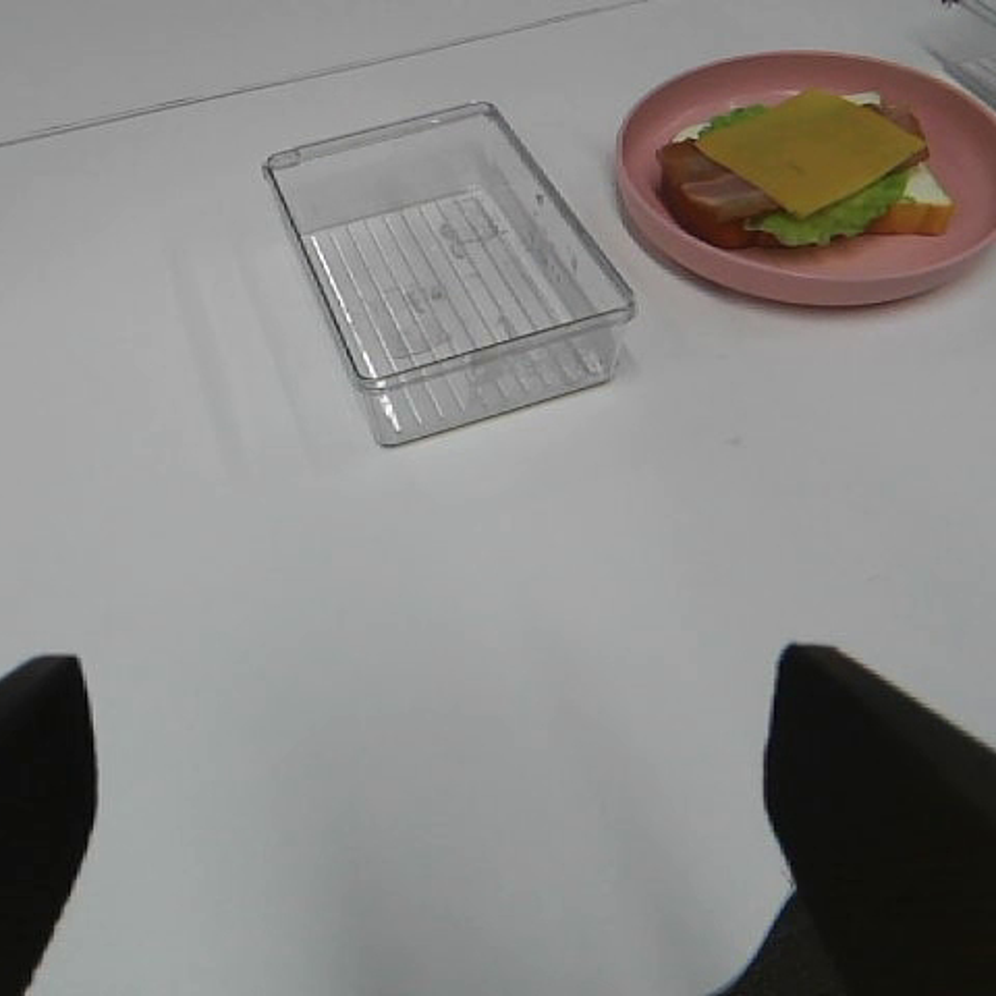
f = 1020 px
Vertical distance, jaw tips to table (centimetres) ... 24.4
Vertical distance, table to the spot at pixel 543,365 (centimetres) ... 2.2
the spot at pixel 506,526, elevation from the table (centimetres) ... 0.0
